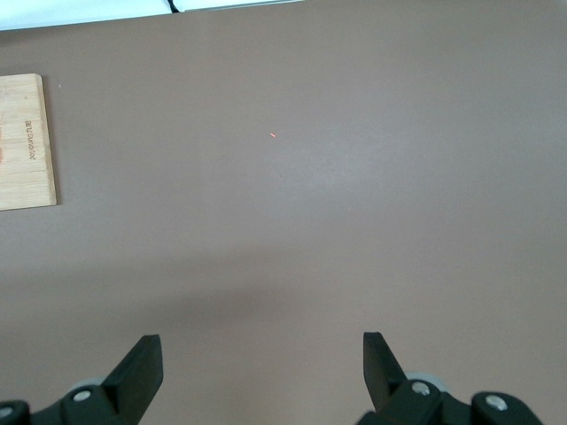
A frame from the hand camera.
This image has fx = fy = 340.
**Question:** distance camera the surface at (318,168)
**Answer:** 63.3 cm.

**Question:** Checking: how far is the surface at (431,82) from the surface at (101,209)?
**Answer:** 65.5 cm.

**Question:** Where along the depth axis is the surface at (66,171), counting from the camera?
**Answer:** 63.5 cm.

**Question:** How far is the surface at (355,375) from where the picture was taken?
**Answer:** 64.5 cm.

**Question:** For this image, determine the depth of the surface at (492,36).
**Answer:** 62.2 cm.

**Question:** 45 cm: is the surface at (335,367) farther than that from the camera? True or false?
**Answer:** True.

